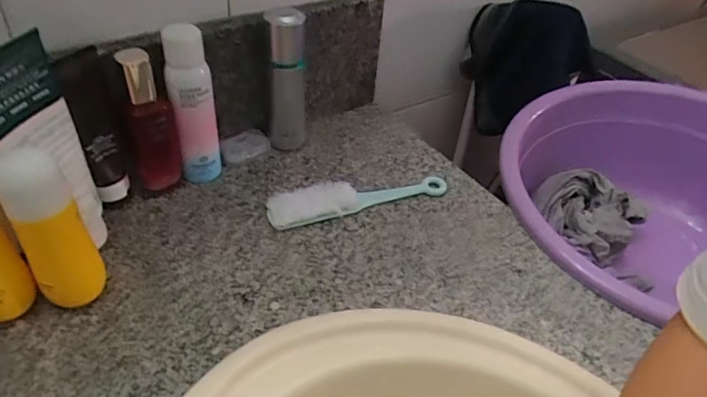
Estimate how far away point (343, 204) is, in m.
0.55
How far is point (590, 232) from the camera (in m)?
0.69
